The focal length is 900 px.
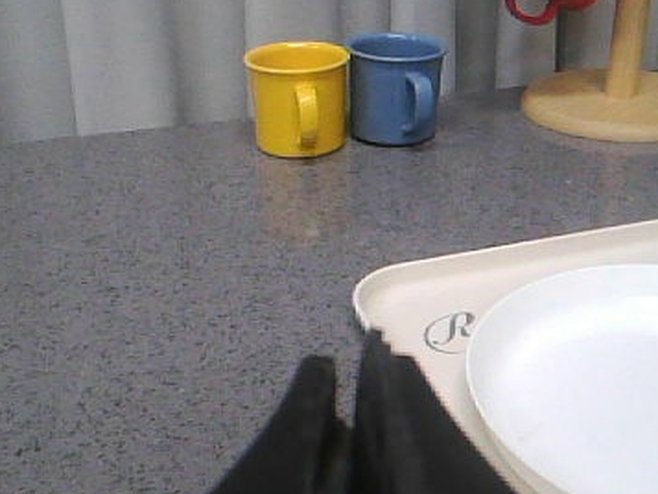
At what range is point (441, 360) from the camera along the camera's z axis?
412mm

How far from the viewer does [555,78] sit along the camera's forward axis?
75.7 centimetres

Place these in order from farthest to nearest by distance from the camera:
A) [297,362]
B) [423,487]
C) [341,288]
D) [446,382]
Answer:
[341,288]
[297,362]
[446,382]
[423,487]

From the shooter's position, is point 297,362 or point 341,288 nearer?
point 297,362

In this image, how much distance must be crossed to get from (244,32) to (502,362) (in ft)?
1.325

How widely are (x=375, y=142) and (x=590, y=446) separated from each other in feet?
1.163

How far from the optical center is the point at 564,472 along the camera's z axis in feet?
1.120

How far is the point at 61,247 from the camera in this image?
53.1cm

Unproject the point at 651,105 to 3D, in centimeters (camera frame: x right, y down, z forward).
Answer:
(25.0, -10.9, 68.9)

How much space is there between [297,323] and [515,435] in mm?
131

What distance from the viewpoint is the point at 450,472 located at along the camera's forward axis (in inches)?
3.44

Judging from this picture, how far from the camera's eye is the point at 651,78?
0.748 metres

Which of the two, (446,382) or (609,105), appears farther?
(609,105)

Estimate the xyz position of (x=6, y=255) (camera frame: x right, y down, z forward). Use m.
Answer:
(-0.184, 0.004, 0.526)

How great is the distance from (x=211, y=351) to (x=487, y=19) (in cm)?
44.9

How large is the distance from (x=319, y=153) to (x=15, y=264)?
0.226 metres

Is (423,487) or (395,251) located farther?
(395,251)

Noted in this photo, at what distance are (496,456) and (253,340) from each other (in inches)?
5.22

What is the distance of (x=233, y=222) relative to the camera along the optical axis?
55.4cm

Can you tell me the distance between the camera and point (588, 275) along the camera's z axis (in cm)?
43.8

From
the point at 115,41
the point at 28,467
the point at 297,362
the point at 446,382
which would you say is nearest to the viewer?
the point at 28,467

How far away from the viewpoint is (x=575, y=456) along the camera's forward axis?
349mm

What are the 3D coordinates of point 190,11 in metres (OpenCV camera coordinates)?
(-0.106, -0.180, 0.690)
